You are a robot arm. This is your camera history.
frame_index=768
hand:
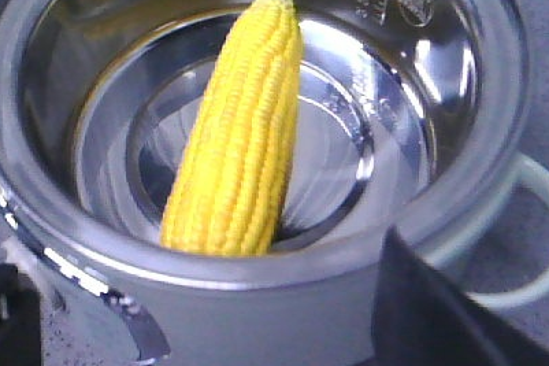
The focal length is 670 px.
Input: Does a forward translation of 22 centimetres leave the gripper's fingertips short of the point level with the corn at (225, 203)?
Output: no
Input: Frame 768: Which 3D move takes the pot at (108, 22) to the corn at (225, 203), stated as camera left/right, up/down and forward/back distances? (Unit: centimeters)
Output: 5.9 right; 8.9 down; 8.0 back
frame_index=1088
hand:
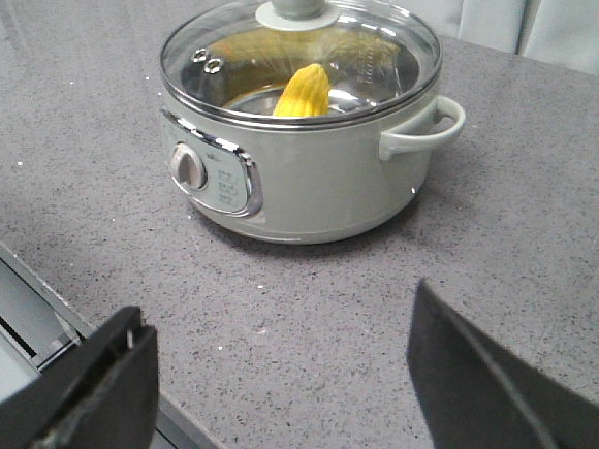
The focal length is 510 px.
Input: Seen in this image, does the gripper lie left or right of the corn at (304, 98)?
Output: left
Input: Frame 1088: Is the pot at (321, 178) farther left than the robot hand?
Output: no
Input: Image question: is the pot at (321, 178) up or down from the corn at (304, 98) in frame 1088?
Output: down
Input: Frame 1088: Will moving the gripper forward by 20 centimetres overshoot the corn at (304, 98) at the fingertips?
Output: no
